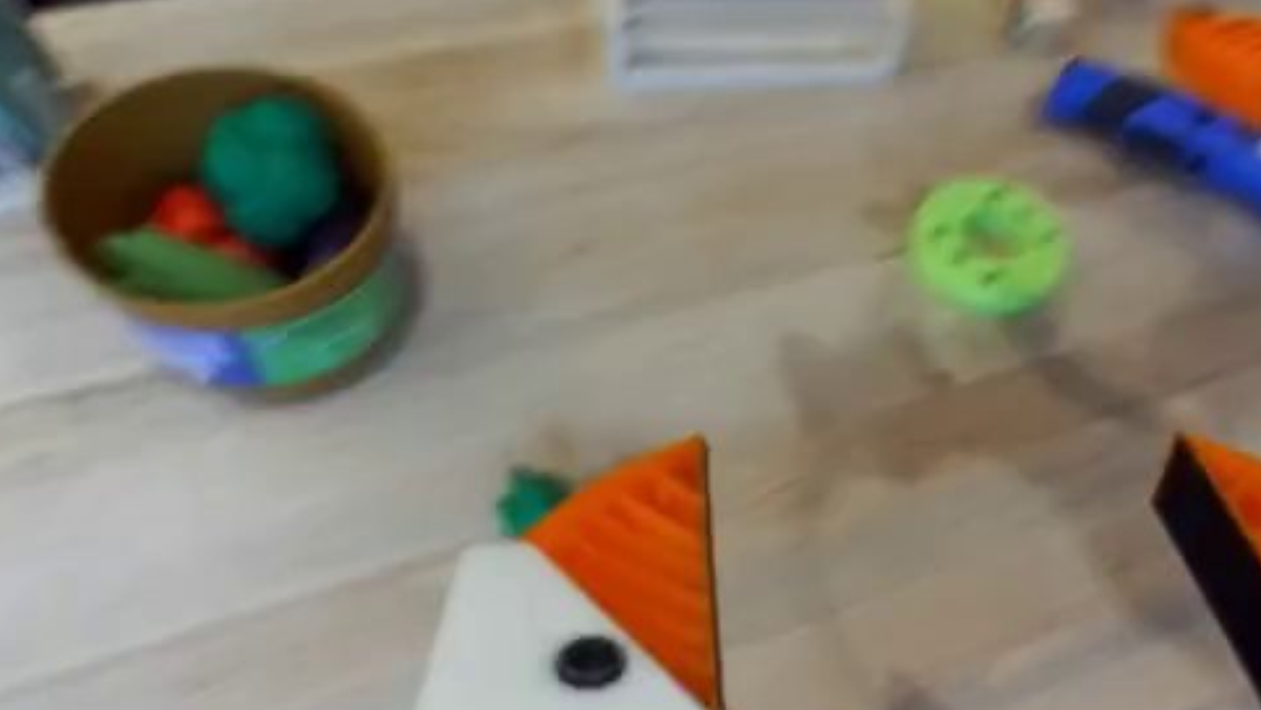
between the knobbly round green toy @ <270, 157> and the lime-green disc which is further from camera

Checking the knobbly round green toy @ <270, 157> against the lime-green disc, the farther from the camera turns out to be the lime-green disc.

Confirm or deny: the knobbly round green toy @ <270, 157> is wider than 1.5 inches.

yes

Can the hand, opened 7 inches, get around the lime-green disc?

yes

